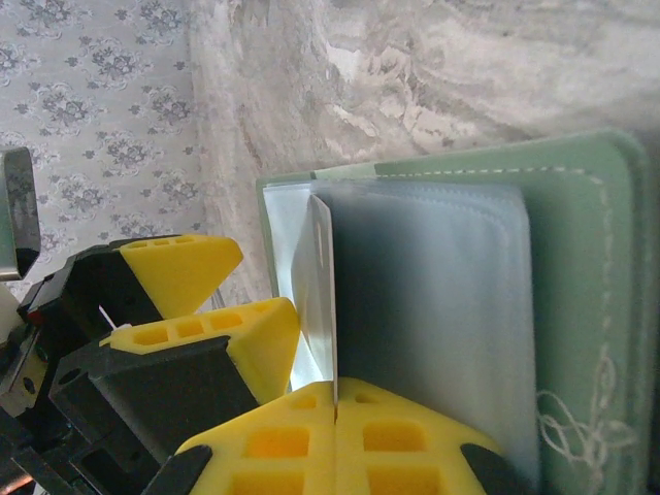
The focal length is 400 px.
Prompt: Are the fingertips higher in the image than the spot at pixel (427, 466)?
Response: yes

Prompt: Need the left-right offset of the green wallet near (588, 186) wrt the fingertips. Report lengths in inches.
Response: right: 1.1 in

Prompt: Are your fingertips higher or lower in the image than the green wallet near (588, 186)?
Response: lower

